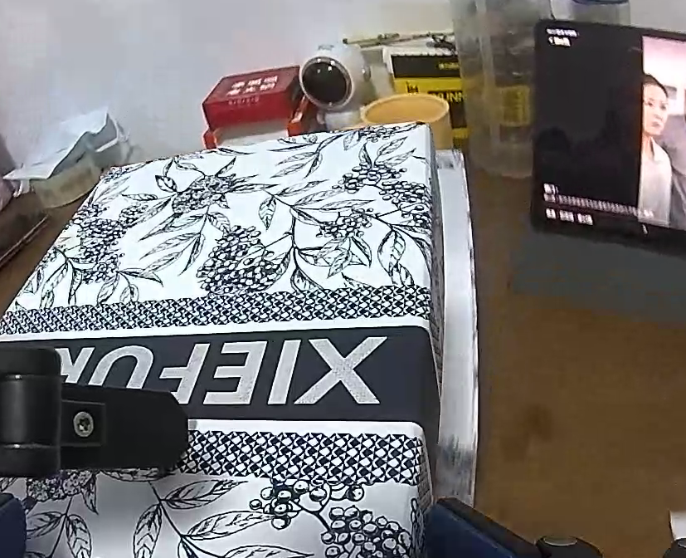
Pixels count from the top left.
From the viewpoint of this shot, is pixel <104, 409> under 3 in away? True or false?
False.
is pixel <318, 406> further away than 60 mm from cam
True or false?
True.
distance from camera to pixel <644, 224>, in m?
0.504
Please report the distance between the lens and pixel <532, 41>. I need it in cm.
55.2
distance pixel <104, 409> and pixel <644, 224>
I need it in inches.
20.3
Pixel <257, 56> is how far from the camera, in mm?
760
